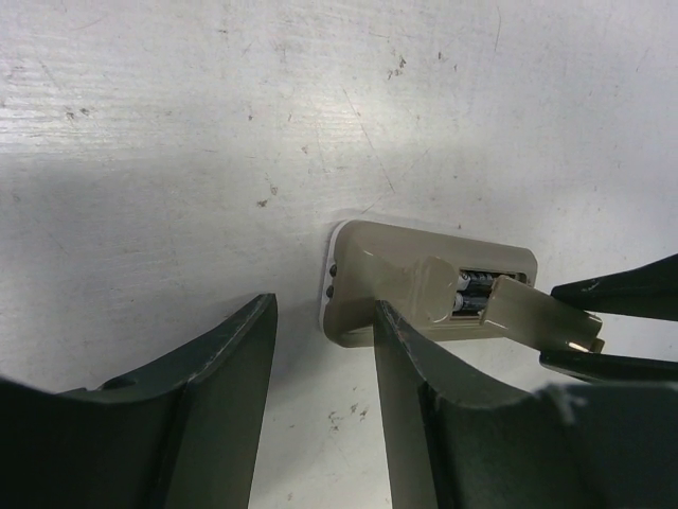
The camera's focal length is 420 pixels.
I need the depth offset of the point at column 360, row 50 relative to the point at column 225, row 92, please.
Approximately 1.1 inches.
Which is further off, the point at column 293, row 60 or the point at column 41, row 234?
The point at column 293, row 60.
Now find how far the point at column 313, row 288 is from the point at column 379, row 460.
Approximately 3.9 inches.
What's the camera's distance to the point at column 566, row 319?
Approximately 6.9 inches.
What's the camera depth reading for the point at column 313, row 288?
Approximately 6.4 inches.
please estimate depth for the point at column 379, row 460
Approximately 8.0 inches.
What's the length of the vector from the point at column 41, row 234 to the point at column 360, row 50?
Approximately 4.9 inches.
